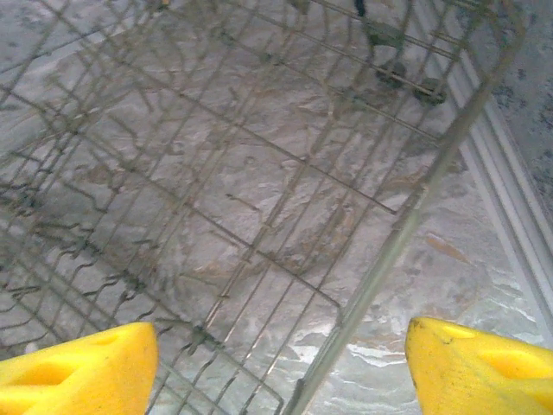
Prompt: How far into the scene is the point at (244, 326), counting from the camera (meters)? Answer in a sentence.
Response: From the lens, the point at (244, 326) is about 0.386 m away.

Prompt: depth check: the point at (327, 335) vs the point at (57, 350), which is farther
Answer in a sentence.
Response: Comparing how far the point at (327, 335) and the point at (57, 350) are from the camera, the farther is the point at (327, 335).

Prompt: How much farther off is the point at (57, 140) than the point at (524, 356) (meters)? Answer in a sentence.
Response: The offset in depth of the point at (57, 140) relative to the point at (524, 356) is 0.414 m.

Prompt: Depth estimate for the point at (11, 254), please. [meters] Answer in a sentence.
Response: The distance from the camera to the point at (11, 254) is 0.469 m.

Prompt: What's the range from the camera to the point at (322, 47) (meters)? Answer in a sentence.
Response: The z-distance from the camera to the point at (322, 47) is 0.427 m.

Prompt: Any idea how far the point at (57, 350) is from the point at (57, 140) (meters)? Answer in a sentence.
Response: Between the point at (57, 350) and the point at (57, 140), the distance is 0.508 m.

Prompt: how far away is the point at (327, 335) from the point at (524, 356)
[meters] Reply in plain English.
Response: Straight-line distance, the point at (524, 356) to the point at (327, 335): 0.314 m.

